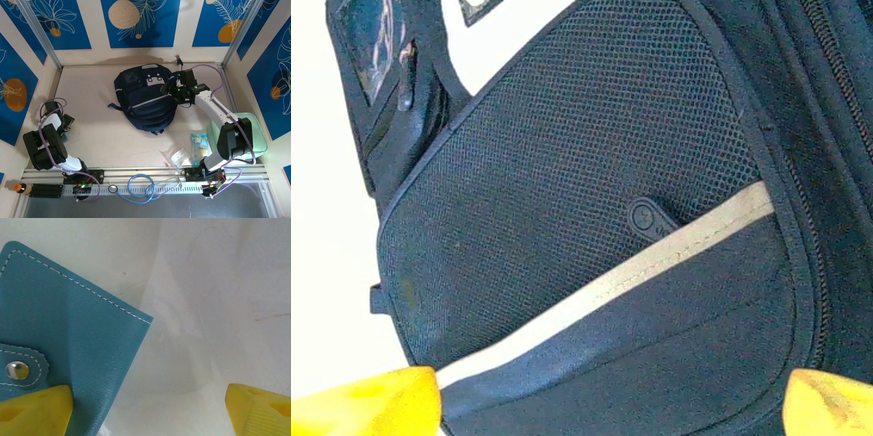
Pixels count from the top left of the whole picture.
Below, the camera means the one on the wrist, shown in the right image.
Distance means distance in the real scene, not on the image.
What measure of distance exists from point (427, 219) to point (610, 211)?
117 millimetres

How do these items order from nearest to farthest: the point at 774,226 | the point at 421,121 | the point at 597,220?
the point at 774,226 → the point at 597,220 → the point at 421,121

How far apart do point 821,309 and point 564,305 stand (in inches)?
3.51

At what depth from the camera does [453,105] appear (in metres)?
0.22

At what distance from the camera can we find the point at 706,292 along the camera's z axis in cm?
13.8

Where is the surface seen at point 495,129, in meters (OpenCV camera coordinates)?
(-0.036, -0.038, 0.202)

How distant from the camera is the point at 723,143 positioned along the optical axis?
13.4 cm

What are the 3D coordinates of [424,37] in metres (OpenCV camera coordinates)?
(-0.077, -0.089, 0.234)

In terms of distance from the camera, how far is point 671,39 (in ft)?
0.48

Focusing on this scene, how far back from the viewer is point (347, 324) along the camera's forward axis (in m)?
0.48

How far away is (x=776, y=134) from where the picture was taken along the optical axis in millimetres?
126

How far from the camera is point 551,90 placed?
0.18m

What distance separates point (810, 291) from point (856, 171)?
0.140ft

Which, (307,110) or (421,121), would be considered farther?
(307,110)

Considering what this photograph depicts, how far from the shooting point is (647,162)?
0.15m

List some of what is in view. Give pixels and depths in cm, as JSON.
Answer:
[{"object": "student bag", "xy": [608, 212], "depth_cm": 16.4}]

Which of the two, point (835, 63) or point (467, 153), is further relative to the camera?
point (467, 153)

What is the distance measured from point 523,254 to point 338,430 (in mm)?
128
